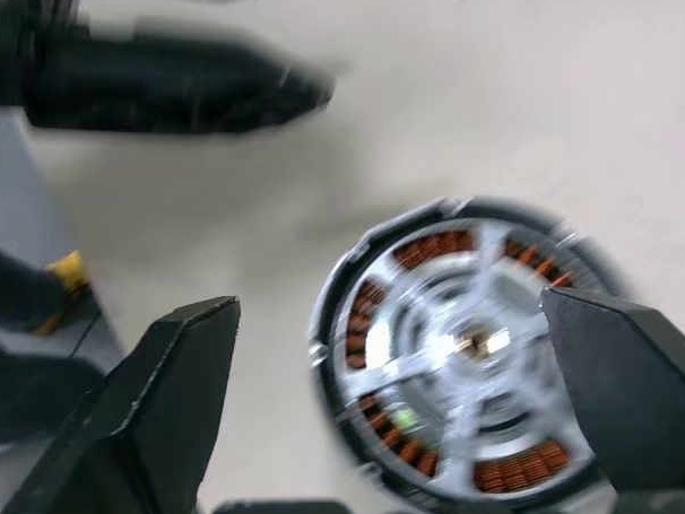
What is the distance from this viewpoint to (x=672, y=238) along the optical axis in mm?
148

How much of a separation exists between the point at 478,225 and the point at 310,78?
0.215 feet

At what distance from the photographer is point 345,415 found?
12.2cm

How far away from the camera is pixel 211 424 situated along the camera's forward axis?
8.2 centimetres

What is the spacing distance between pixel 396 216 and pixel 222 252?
2.71 inches

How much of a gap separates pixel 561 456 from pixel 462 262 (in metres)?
0.058

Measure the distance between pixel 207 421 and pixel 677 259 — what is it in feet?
0.502

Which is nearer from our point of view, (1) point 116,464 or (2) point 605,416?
(1) point 116,464

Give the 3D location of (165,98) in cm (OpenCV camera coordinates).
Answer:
(-4.3, -3.9, 10.8)

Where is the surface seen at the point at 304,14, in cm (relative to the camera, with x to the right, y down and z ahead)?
(-1.8, -11.7, 21.2)

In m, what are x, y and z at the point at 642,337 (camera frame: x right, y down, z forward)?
(0.049, 0.013, 0.072)

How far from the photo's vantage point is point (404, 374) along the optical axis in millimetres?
126

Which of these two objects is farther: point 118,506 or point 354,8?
point 354,8

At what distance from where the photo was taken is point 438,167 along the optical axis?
0.569ft

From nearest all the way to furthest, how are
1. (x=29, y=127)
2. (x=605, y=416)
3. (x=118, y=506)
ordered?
(x=118, y=506), (x=605, y=416), (x=29, y=127)

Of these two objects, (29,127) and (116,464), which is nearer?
(116,464)

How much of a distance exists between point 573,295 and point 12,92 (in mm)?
142

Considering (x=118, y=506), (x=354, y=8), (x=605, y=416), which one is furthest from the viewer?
(x=354, y=8)

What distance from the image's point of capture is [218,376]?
0.087 metres

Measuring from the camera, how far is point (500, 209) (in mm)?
133

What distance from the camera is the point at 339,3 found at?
21.3 cm

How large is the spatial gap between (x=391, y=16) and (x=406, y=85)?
4.2cm

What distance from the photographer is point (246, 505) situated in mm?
55
